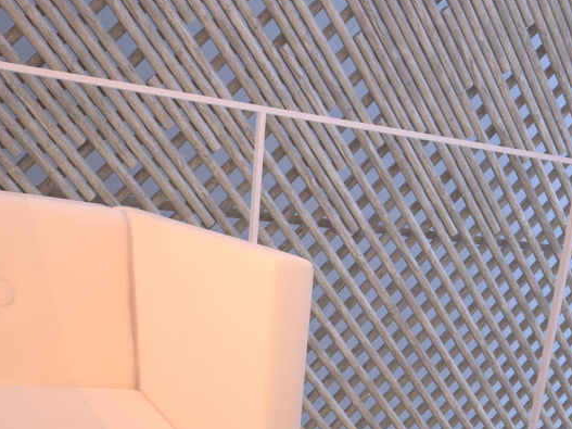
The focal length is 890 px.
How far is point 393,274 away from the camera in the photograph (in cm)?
336

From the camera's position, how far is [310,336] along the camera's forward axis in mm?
3224

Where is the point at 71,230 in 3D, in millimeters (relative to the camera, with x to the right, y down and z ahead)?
(-187, 17, 851)

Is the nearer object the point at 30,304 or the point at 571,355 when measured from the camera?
the point at 30,304

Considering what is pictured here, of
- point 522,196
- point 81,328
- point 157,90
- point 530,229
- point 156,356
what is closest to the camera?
point 156,356

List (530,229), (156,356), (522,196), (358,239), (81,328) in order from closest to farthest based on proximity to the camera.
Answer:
(156,356)
(81,328)
(358,239)
(530,229)
(522,196)

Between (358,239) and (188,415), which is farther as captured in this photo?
(358,239)

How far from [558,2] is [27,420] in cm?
329

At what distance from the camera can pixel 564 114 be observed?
12.2 feet

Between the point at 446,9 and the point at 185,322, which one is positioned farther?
the point at 446,9

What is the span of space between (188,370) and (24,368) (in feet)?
0.64

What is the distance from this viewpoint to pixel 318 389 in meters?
3.26

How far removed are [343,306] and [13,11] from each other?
129cm

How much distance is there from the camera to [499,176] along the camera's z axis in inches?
139

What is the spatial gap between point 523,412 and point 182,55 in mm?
1880

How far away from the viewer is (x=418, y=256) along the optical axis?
3.48 meters

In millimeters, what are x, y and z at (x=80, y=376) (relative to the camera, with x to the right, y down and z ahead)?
(-183, 136, 814)

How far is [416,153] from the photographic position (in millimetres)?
3384

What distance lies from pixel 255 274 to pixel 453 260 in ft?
9.86

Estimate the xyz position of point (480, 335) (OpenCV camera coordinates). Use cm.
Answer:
(75, 43, 356)

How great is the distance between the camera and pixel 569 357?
3.79 metres

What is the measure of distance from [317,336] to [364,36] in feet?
3.09

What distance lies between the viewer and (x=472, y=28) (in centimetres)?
344
